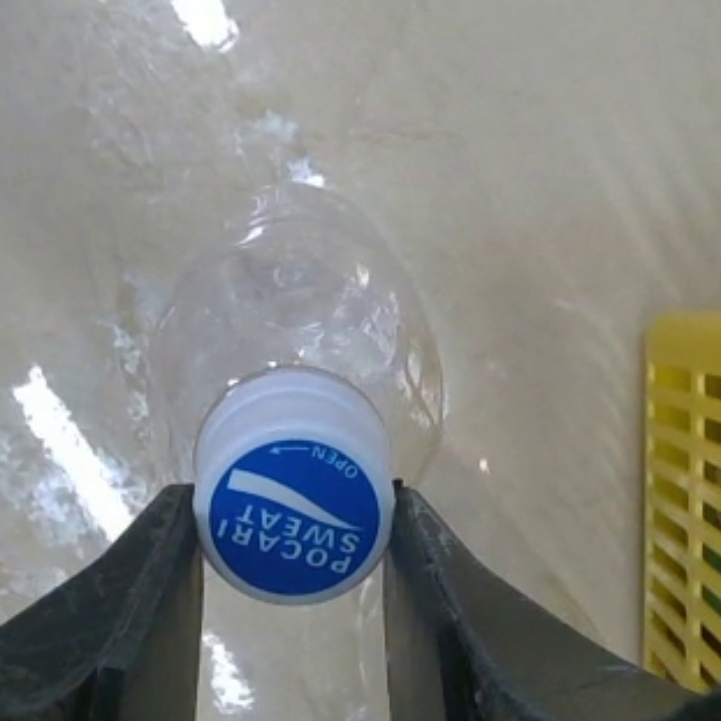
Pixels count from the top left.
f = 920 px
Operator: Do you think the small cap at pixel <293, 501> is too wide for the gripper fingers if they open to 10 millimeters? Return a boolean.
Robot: true
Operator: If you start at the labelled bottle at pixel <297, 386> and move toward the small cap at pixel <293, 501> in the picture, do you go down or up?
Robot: down
